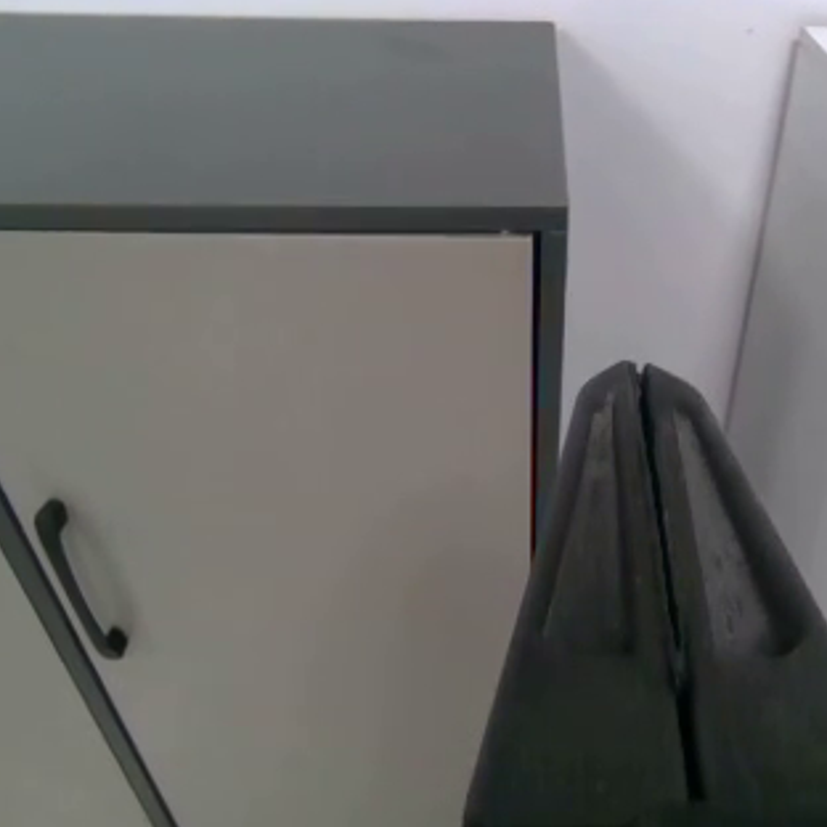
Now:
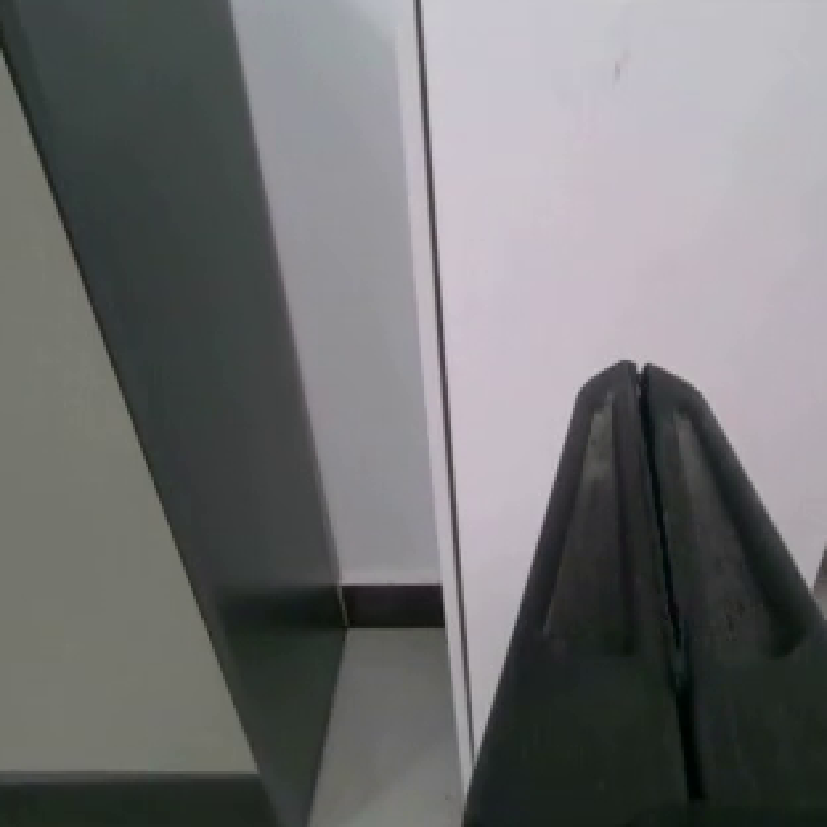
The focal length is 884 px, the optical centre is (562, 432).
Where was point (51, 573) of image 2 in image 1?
[386, 761]
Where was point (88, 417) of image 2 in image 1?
[486, 632]
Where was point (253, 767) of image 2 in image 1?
out of view
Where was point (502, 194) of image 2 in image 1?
out of view
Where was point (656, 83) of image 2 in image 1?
out of view
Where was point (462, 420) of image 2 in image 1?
out of view
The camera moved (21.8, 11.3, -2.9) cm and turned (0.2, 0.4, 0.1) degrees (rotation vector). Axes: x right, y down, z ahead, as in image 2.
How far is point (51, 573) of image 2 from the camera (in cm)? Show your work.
Same point in image 1: (386, 761)
Lens distortion: small
Without the rotation = (386, 761) rotated by (-0.2, -0.4, -0.1) degrees = (380, 765)
Parallax in x = 380 - 51 = 329 px
Pixels from centre = 380 - 562 = -182 px
Depth = (focal length * move right - pixels from centre * move ahead) / parallax = (884 * 21.8 - (-182) * (-2.9)) / 329 = (19271.2 - 527.8) / 329 = 18743.4 / 329 = 57.0 cm
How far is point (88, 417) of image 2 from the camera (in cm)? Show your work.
Same point in image 1: (486, 632)
Lens distortion: small
Without the rotation = (486, 632) rotated by (-0.2, -0.4, -0.1) degrees = (480, 636)
Parallax in x = 480 - 88 = 392 px
Pixels from centre = 480 - 562 = -82 px
Depth = (focal length * move right - pixels from centre * move ahead) / parallax = (884 * 21.8 - (-82) * (-2.9)) / 392 = (19271.2 - 237.8) / 392 = 19033.4 / 392 = 48.6 cm
